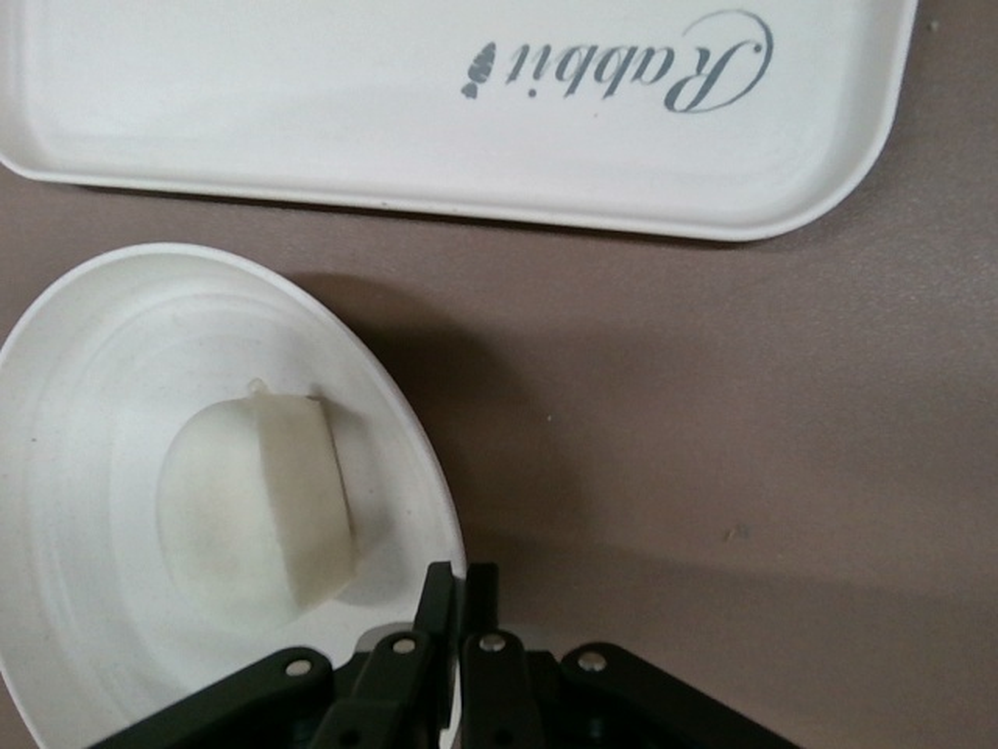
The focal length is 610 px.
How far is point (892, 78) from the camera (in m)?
0.150
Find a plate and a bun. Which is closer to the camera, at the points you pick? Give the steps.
Plate: pixel (94, 345), depth ≈ 19.0 cm
Bun: pixel (258, 500), depth ≈ 16.1 cm
Depths: 16.1 < 19.0
Closer to the camera: bun
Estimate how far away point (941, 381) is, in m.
0.160
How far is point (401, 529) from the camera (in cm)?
18.2
